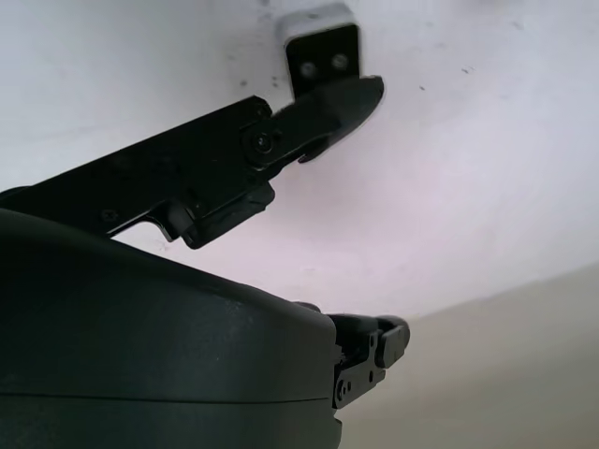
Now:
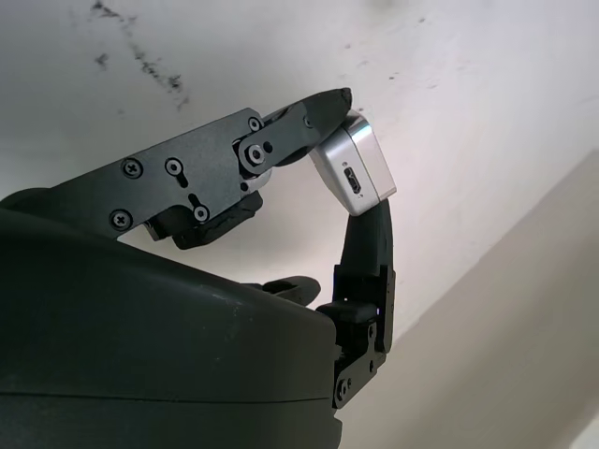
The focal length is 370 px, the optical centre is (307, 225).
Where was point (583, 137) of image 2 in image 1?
out of view
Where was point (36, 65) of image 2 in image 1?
out of view
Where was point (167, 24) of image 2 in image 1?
out of view
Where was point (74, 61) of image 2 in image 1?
out of view
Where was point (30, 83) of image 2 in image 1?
out of view
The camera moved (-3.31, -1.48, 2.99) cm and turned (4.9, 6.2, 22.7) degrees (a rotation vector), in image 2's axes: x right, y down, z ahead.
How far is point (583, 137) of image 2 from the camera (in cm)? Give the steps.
Same point in image 1: out of view, so can't triangulate
Depth by eye ≈ 53.2 cm
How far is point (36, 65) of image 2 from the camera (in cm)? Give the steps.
Same point in image 1: out of view, so can't triangulate
Depth by eye ≈ 13.0 cm
